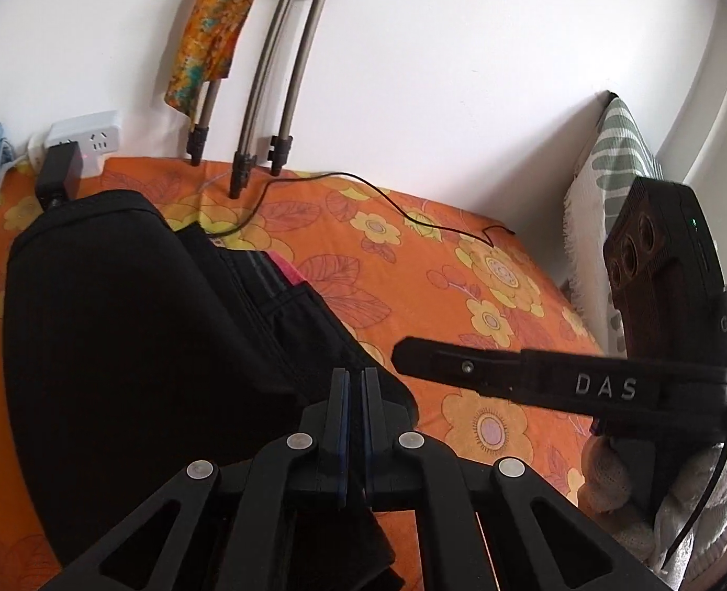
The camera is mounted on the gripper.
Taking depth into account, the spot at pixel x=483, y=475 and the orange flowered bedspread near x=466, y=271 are 344 mm apart.
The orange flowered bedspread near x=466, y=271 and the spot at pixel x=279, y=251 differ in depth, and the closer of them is the spot at pixel x=279, y=251.
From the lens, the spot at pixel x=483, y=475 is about 64 mm away.
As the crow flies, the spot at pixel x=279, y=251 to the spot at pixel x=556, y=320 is 387 mm.
